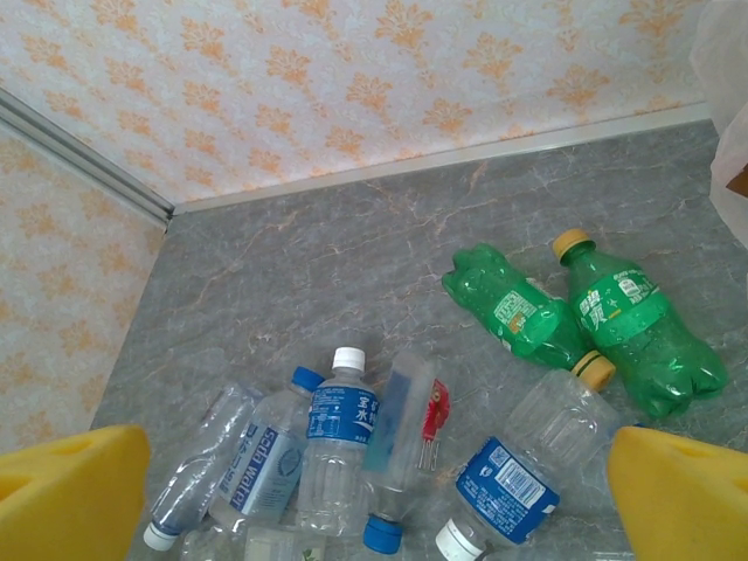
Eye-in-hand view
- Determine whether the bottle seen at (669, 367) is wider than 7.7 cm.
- No.
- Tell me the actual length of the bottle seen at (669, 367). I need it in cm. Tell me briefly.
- close to 15.9 cm
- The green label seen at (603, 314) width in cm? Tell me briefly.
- I'd say 5.8 cm.
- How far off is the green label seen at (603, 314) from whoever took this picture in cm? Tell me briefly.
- About 33.8 cm from the camera.
